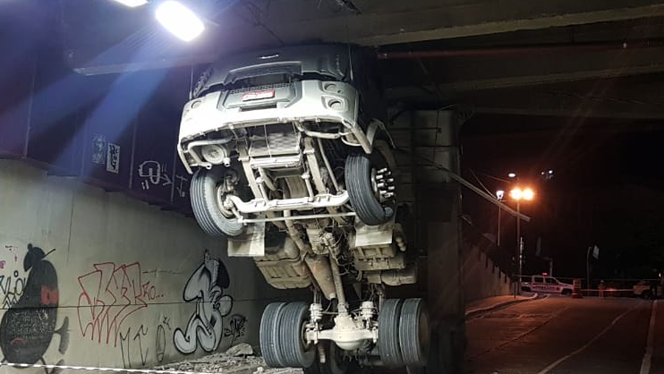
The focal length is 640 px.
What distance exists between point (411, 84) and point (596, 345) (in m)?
9.06

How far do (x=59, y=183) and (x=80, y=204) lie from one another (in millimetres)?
505

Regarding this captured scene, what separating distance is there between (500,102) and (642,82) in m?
2.89

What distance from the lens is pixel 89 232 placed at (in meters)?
11.8

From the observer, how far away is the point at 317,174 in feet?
29.3

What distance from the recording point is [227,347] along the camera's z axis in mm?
14683

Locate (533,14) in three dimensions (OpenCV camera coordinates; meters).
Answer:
(2.64, -2.25, 8.32)

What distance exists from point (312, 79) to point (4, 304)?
5681 mm

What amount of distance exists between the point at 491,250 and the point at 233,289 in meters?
24.3

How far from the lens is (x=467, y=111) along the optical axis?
526 inches

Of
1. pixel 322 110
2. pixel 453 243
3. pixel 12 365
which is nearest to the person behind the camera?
pixel 322 110

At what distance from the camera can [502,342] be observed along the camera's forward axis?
56.0 feet

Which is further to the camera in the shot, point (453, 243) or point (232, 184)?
point (453, 243)

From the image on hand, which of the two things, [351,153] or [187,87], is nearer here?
[351,153]

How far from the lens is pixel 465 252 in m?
28.8

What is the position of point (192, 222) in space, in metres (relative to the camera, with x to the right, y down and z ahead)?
(-2.92, 0.78, 14.25)

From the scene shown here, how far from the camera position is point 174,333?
43.4ft

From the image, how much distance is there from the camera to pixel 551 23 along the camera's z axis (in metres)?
8.42

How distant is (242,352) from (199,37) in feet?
23.7

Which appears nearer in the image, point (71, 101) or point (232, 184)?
point (232, 184)

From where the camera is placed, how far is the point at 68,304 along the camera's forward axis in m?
11.1

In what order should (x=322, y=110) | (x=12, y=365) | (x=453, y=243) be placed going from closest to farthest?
(x=322, y=110) → (x=12, y=365) → (x=453, y=243)

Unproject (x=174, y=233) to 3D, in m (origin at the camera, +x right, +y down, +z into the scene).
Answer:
(-3.18, 1.00, 13.77)
